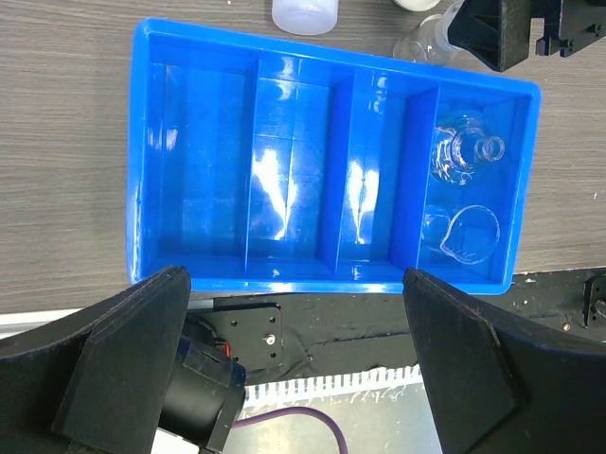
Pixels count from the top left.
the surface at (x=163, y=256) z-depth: 35.0 cm
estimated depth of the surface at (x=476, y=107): 37.6 cm
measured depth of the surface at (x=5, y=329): 34.8 cm
